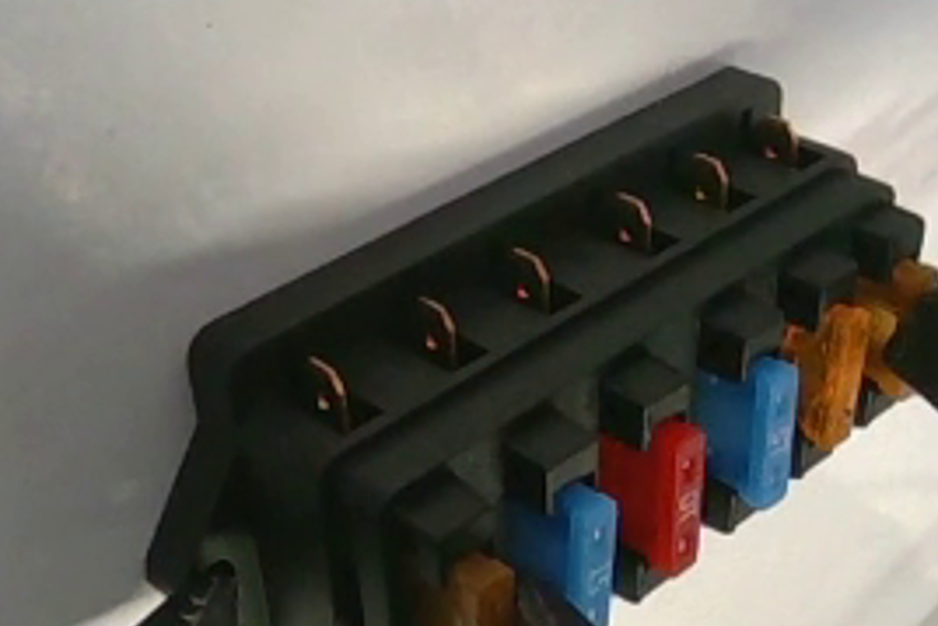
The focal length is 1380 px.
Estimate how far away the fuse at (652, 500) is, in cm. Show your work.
Actual span ~ 1.6 cm
Edges: (652, 431), (652, 568)
Span in pixels = 568 - 431 = 137 px
Depth = focal length * actual span / span in pixels = 1380 * 1.6 / 137 = 16.1 cm
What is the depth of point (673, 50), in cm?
18.1
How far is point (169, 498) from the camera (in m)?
0.153
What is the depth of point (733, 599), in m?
0.264
